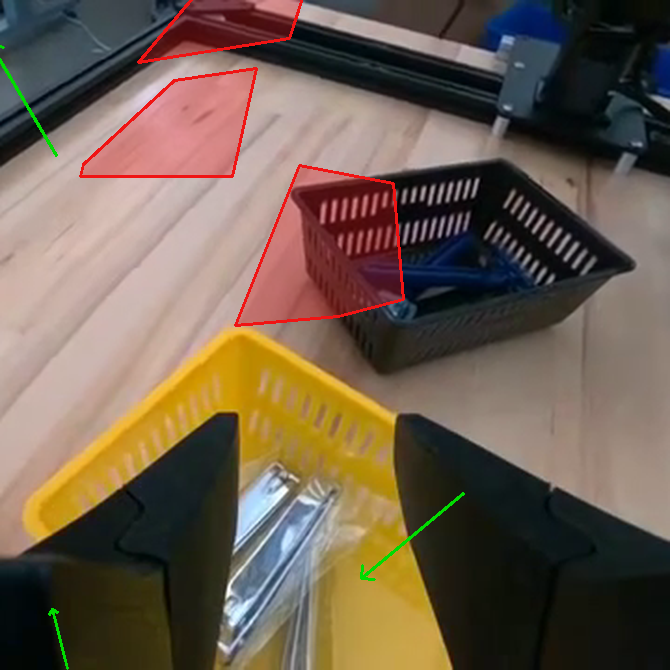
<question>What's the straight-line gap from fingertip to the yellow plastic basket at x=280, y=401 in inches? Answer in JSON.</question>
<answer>{"value_in": 5.4}</answer>
